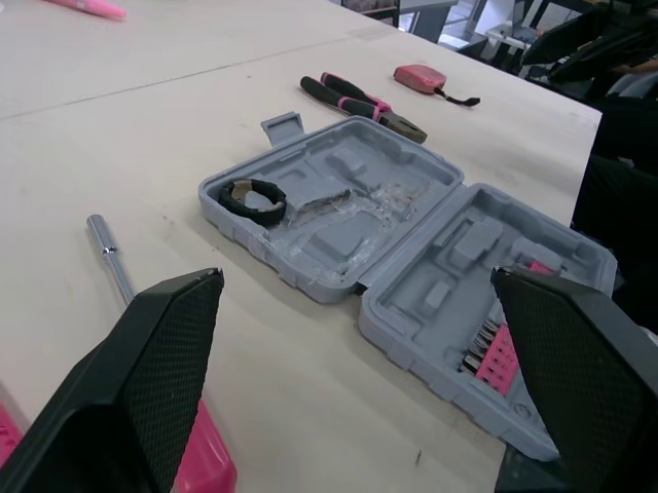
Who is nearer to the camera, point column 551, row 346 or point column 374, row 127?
Point column 551, row 346.

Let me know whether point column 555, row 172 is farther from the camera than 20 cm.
Yes.

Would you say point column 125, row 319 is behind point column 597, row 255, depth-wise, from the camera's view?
No.

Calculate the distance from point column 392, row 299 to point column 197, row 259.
Approx. 11.7 cm.

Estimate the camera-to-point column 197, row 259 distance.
Approx. 24.0 cm.

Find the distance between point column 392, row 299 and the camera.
Approx. 23.2 cm.

